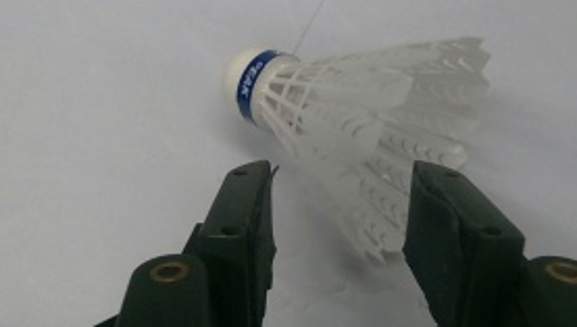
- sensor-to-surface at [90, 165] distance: 6.8 in
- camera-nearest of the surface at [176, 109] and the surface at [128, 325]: the surface at [128, 325]
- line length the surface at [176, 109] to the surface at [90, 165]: 1.5 in
